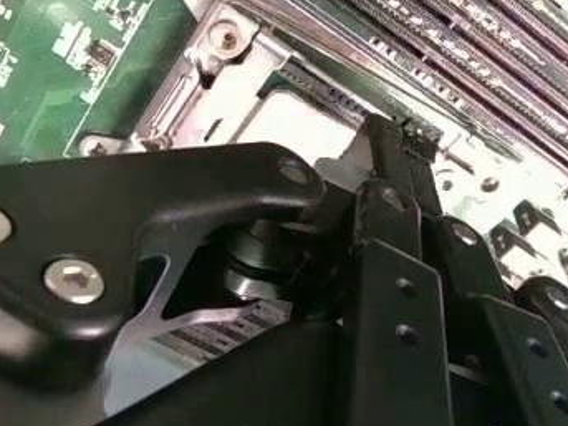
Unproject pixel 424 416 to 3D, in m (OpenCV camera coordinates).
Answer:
(0.015, 0.022, 0.071)

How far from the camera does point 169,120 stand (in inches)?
6.75

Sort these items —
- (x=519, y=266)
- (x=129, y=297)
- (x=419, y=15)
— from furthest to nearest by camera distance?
(x=519, y=266) > (x=419, y=15) > (x=129, y=297)

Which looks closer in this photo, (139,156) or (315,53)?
(139,156)

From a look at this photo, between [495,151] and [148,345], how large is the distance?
5.16 inches

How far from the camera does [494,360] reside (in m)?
0.088

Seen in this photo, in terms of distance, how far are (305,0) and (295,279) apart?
0.246 ft

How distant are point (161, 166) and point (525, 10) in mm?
99

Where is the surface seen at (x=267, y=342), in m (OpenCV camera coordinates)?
(-0.002, 0.016, 0.083)

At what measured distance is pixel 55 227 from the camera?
0.262ft

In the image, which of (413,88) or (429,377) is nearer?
(429,377)

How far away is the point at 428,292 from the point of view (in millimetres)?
93

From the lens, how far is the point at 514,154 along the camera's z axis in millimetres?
174

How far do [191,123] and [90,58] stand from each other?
30mm

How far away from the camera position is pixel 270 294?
0.111m

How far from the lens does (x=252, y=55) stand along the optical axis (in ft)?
0.517

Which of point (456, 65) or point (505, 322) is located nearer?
point (505, 322)

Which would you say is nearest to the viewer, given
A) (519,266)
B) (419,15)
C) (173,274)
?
(173,274)

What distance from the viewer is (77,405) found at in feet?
0.243

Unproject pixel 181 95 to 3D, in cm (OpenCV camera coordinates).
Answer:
(-2.6, -3.0, 16.7)

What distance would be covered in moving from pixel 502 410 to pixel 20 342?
0.058 meters

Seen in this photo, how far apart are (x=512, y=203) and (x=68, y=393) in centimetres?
14.3

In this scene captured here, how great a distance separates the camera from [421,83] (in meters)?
0.163
